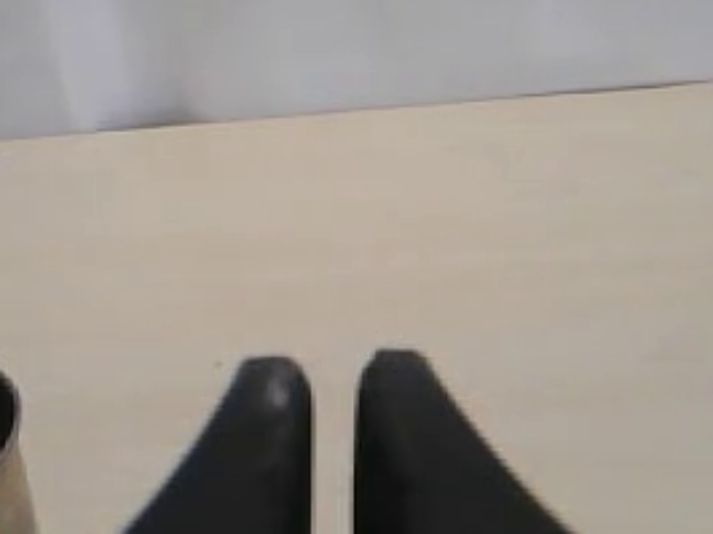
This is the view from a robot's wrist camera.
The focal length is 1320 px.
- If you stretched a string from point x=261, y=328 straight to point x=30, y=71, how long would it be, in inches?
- approx. 9.7 in
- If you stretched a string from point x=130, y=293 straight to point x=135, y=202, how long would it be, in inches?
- approx. 3.4 in
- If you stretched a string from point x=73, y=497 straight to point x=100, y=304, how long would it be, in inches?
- approx. 4.8 in
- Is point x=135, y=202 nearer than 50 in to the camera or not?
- yes
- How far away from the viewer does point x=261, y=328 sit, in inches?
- approx. 21.0 in
